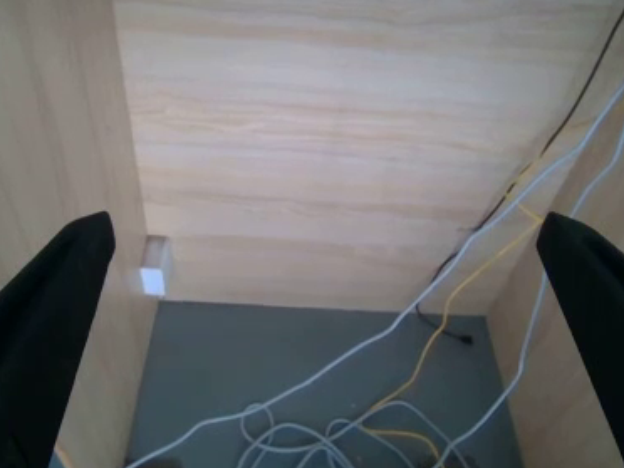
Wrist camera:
Seen from the camera, the spot at pixel column 522, row 405 lies at a depth of 1084 millimeters.
The segment joining the spot at pixel column 10, row 17 and the spot at pixel column 492, row 193 has a length of 793 millimeters.
The estimated distance from the spot at pixel column 146, row 371 to the spot at pixel column 86, row 106 is 604 millimeters.
